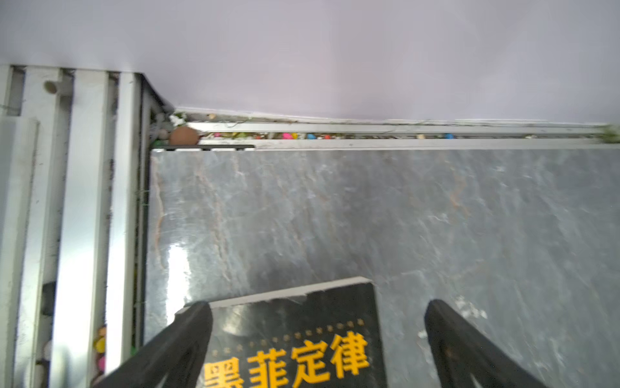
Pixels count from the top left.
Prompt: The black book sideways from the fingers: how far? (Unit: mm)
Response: Left: 12 mm

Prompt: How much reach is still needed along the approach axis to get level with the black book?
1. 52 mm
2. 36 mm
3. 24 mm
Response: 2

